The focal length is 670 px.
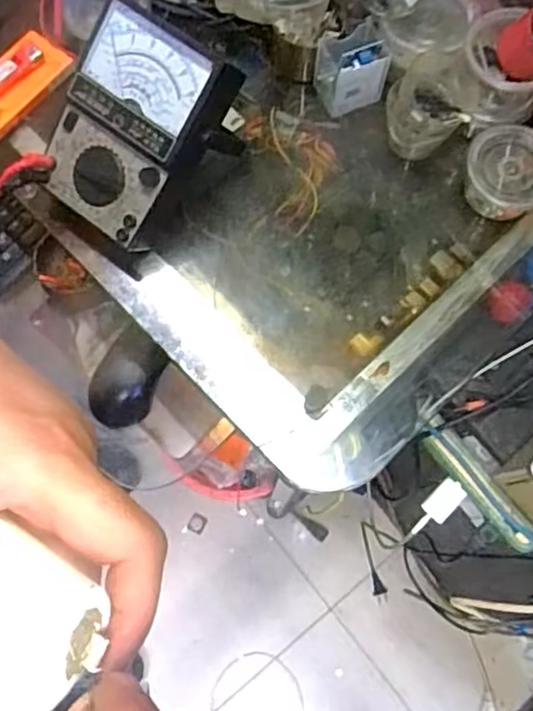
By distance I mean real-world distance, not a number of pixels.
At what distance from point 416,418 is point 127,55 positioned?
44.2 centimetres

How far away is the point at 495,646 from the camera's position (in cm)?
129.8

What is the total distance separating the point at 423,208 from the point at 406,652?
928 millimetres

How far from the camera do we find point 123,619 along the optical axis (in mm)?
209

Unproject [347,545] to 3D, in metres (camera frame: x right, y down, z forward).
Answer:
(0.161, 0.377, 1.332)

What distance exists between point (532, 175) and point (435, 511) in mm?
343

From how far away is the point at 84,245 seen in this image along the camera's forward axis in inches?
22.83

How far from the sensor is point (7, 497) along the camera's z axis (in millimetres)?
202

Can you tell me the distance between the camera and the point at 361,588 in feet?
4.30

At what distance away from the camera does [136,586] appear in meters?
0.21

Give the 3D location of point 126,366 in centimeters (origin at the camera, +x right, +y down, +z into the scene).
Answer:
(-13.8, 1.1, 65.2)

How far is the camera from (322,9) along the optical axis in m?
0.60

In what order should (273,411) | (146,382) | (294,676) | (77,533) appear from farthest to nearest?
(294,676), (146,382), (273,411), (77,533)

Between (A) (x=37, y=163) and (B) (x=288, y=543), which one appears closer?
(A) (x=37, y=163)

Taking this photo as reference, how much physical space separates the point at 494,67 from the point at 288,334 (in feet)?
0.94

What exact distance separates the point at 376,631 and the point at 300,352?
0.91 m

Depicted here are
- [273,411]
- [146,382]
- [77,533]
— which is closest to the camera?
[77,533]

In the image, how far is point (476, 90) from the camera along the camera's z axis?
581 millimetres

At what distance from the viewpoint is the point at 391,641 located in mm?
1286

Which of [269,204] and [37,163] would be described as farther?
[269,204]

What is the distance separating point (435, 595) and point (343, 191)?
0.67 m

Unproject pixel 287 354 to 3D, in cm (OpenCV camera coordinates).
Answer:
(1.8, -0.1, 56.7)

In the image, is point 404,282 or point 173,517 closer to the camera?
point 404,282
